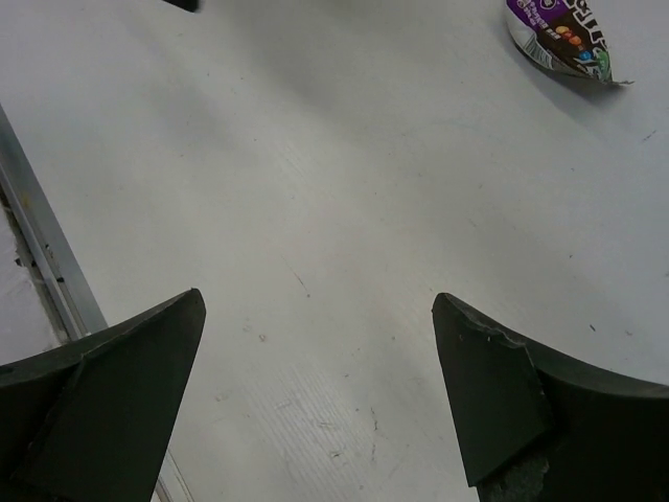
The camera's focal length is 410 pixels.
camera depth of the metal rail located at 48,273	14.8in.
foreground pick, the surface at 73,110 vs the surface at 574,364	The surface at 574,364.
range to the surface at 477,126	13.1in.
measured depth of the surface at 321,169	13.7in.
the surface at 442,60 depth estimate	14.0in.
